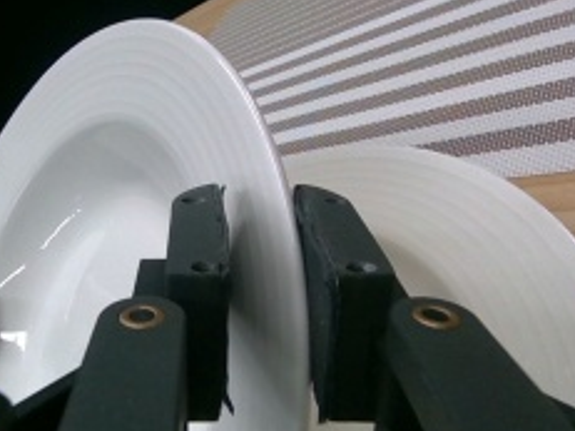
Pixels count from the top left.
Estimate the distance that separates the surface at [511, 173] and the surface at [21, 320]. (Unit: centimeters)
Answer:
19.5cm
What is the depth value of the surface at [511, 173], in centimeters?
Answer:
21.1cm
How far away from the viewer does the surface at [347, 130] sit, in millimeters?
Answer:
294mm
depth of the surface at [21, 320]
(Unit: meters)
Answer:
0.203m
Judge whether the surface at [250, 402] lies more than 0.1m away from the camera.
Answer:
no
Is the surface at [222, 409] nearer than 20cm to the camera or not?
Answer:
yes
